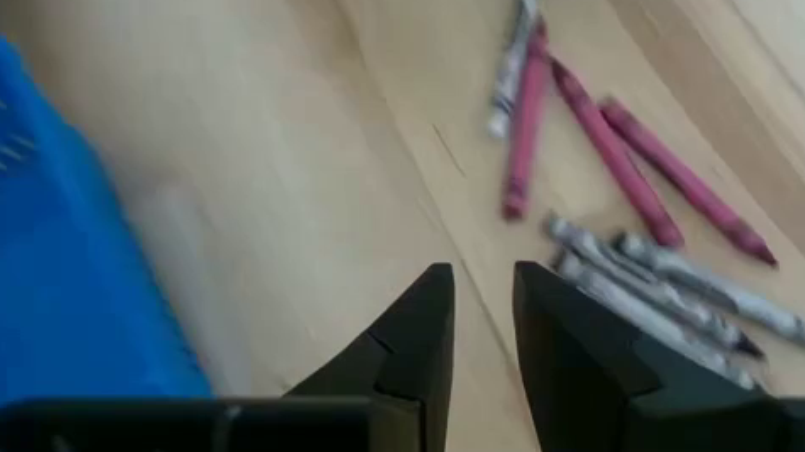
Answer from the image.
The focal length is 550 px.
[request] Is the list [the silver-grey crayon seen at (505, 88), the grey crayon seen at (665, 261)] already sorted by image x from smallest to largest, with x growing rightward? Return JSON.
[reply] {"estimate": "yes"}
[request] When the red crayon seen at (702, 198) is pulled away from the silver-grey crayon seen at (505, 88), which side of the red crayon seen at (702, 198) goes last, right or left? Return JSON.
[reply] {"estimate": "left"}
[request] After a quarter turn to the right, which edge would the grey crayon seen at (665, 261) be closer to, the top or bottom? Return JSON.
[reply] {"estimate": "bottom"}
